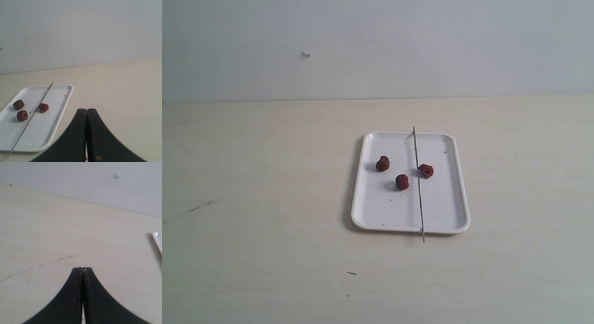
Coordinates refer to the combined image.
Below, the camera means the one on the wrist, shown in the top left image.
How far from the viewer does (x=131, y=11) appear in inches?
22.05

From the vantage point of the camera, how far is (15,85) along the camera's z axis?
0.663 m

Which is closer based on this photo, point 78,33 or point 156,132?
point 156,132

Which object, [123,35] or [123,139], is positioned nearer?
[123,139]

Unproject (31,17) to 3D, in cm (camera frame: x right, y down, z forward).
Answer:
(-18.6, -23.8, 62.3)

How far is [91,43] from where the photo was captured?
0.646 metres

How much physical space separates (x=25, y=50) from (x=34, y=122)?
1.220ft

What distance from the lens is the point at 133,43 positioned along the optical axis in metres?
0.623

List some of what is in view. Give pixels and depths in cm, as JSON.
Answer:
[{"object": "tray", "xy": [58, 116], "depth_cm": 44.3}]

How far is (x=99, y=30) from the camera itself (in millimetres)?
613

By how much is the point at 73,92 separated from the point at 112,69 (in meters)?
0.196

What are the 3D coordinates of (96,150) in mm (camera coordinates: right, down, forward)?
(6, 28, 69)

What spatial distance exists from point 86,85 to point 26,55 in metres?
0.325

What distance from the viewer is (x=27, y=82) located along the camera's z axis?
0.667 metres

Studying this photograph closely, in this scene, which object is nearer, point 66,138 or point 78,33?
point 66,138

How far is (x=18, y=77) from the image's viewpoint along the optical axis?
28.70 inches

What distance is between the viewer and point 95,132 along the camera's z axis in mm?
85

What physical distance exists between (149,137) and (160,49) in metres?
0.404
